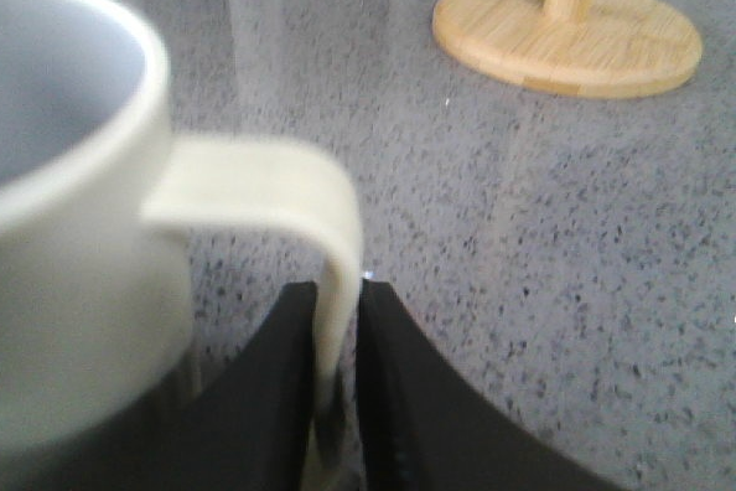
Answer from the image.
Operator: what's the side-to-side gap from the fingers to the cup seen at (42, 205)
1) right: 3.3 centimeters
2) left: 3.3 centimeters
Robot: 2) left: 3.3 centimeters
